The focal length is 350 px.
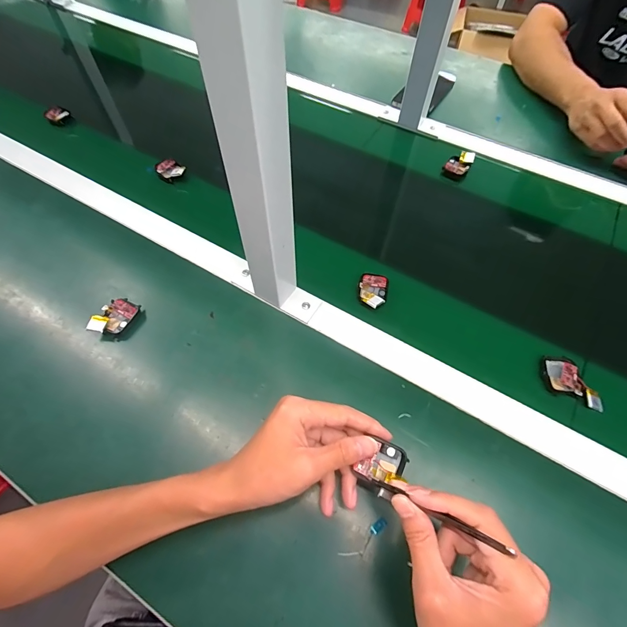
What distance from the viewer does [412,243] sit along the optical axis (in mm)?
904

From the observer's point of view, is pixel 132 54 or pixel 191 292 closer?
pixel 191 292

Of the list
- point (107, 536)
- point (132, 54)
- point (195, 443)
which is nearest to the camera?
point (107, 536)

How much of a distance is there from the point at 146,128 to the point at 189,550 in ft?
5.626

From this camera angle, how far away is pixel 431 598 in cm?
22.5

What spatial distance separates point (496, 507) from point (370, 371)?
17.4 centimetres

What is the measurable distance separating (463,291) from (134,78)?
1.477 meters

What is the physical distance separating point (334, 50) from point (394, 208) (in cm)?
36.5

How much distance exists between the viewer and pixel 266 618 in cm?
29.2

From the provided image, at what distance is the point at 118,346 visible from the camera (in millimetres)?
415

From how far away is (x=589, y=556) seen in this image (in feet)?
1.032

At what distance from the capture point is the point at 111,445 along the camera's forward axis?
0.356m

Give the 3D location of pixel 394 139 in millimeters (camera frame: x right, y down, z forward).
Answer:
(153, -327, 659)

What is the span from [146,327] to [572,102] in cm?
78.5

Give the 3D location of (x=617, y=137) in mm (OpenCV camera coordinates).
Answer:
(468, -271, 539)

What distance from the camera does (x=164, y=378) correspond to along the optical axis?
39.4 centimetres

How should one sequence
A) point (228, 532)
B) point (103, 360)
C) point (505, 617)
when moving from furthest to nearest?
1. point (103, 360)
2. point (228, 532)
3. point (505, 617)

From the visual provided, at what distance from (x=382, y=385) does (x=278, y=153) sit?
0.259 meters

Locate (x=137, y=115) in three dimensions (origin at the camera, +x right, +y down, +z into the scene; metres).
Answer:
(-0.742, -0.837, 1.477)

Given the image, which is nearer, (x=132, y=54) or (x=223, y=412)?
(x=223, y=412)

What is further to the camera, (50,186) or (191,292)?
(50,186)

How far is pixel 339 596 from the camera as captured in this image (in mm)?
301

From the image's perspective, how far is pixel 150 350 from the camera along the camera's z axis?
41.2 centimetres
